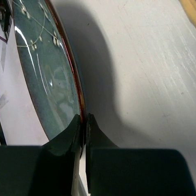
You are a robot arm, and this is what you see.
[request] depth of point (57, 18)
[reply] 0.124 m
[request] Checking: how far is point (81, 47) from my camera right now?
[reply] 0.174 m
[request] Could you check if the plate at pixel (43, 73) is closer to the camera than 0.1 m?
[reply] nope
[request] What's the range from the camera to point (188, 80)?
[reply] 0.099 m
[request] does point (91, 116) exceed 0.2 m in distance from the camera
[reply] nope
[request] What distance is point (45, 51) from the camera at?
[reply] 0.205 m
